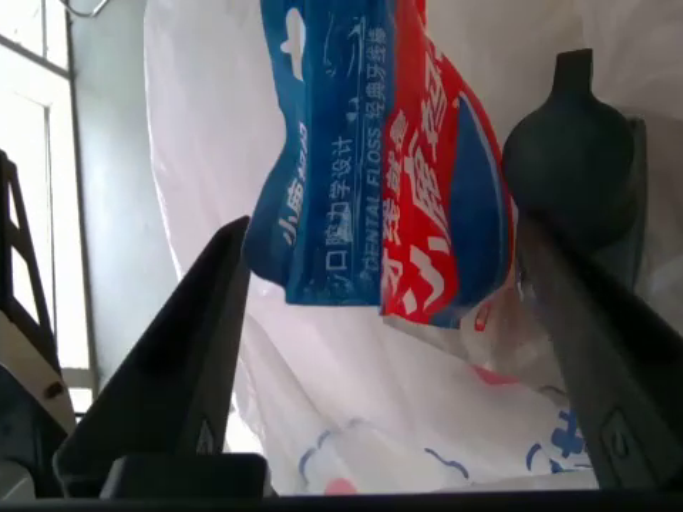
| the point at (128, 191) depth (meters) | 1.83 |
| the point at (77, 22) depth (meters) | 2.51 |
| the point at (248, 137) depth (meters) | 0.20 |
| the point at (133, 123) depth (meters) | 1.93 |
| the point at (125, 212) depth (meters) | 1.80 |
| the point at (131, 222) depth (meters) | 1.77 |
| the point at (14, 333) observed depth (meters) | 0.36 |
